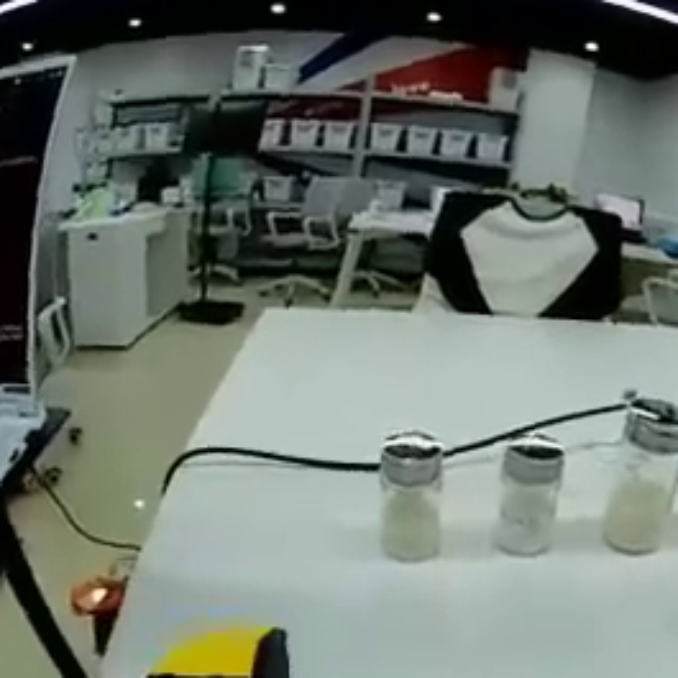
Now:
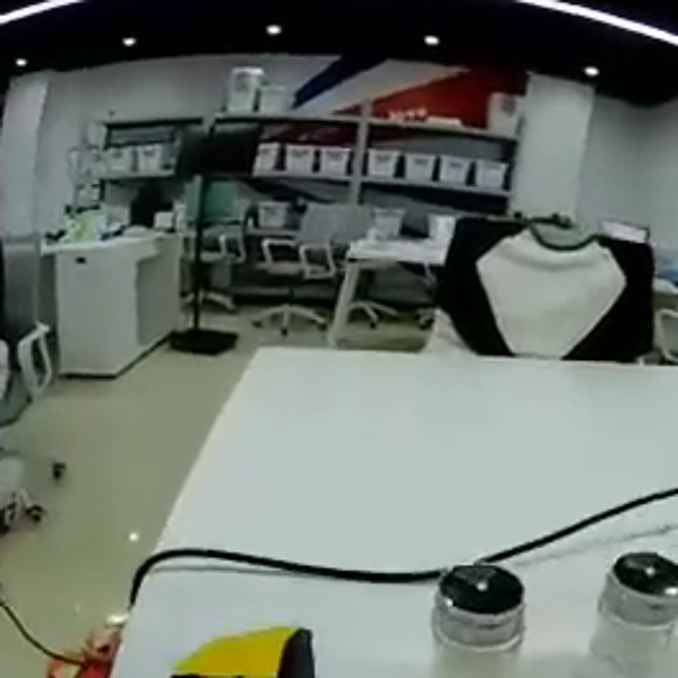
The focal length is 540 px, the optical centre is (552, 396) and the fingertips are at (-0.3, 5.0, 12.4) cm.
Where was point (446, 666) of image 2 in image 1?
[391, 510]
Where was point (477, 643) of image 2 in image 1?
[410, 487]
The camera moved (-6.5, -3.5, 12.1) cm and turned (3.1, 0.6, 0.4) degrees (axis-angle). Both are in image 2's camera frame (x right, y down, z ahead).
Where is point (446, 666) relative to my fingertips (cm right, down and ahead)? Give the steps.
Same point in image 1: (391, 510)
Lens distortion: too large to triangulate
Depth ≈ 24.2 cm
Right of the camera ≈ -5.3 cm
Down from the camera ≈ 13.5 cm
Offset = (right, down, depth) - fingertips = (-5.3, 13.5, 24.2) - (-0.3, 5.0, 12.4) = (-5.0, 8.5, 11.8) cm
Is that point where the fingertips would close? no
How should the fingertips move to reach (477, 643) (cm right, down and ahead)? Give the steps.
Same point in image 1: (410, 487)
Lens distortion: too large to triangulate
Depth ≈ 23.2 cm
Right of the camera ≈ -3.5 cm
Down from the camera ≈ 11.6 cm
Offset = (right, down, depth) - fingertips = (-3.5, 11.6, 23.2) - (-0.3, 5.0, 12.4) = (-3.2, 6.6, 10.8) cm
Is that point where the fingertips would close? no
